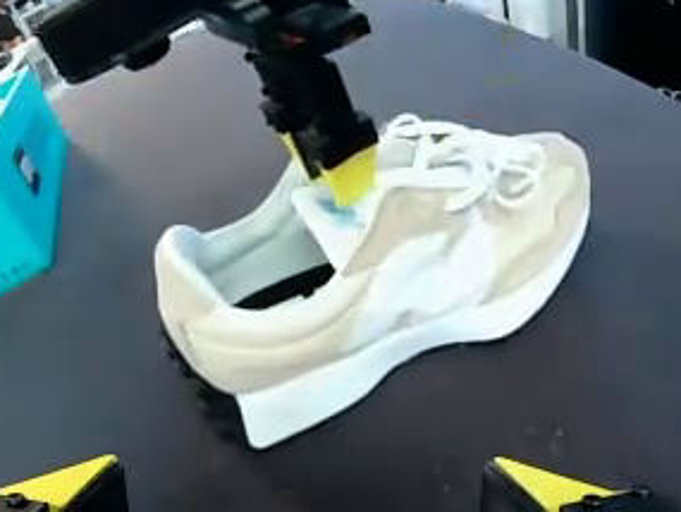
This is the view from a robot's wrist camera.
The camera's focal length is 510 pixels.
1. What's the camera depth reading for the spot at pixel x=99, y=61? Use centimeters. No need to be exact. Just the number.
15
2. Estimate how far the spot at pixel x=424, y=108 lies from the spot at pixel x=342, y=384 in the physical scene. Use centimeters. No need to be exact. Just the number.
34
3. Tell me how far into the scene the spot at pixel x=424, y=108 sits, measured from the camera. Use centimeters. No need to be exact. Just the number.
50
